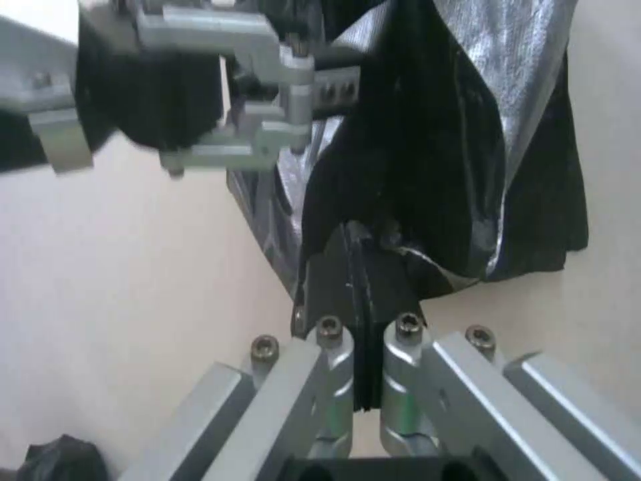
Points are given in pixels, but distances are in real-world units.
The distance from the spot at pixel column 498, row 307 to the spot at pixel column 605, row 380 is 12 cm.
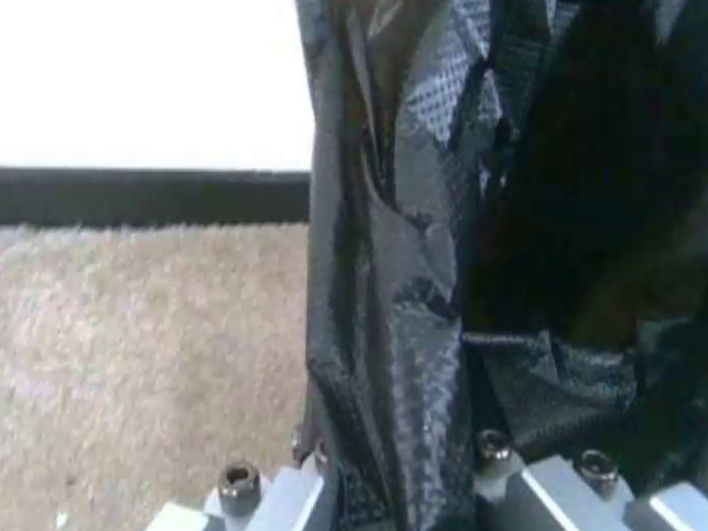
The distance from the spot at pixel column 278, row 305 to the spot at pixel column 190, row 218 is 12 cm.
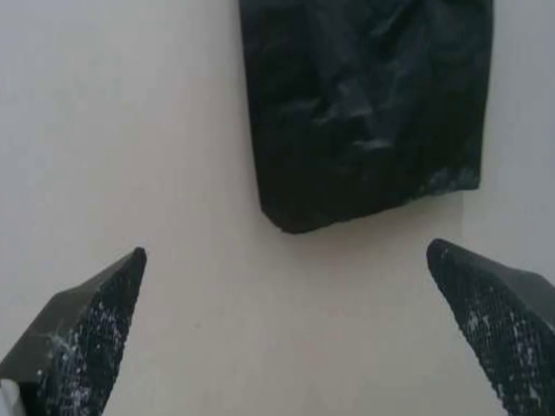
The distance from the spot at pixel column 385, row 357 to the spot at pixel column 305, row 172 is 26 cm.
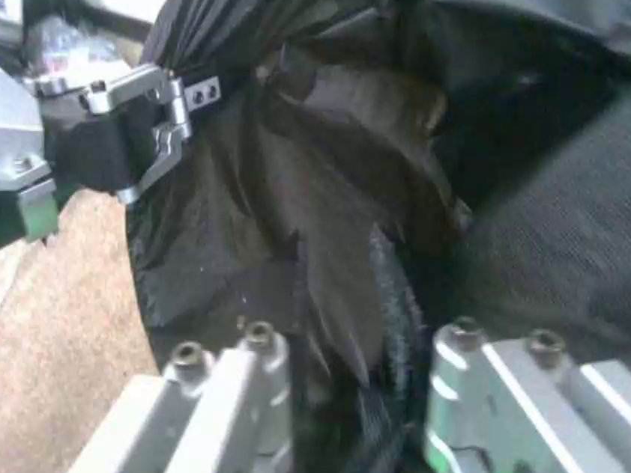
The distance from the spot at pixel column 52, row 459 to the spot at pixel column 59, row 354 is 13 cm.
